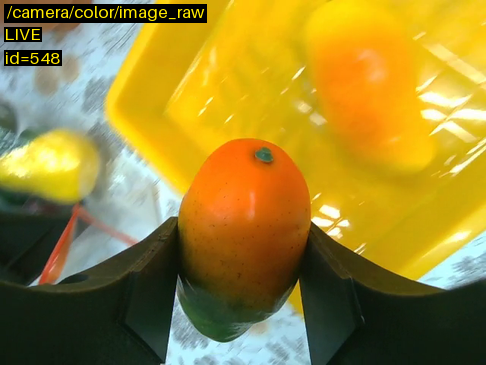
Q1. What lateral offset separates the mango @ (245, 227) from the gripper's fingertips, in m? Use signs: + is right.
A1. 0.002

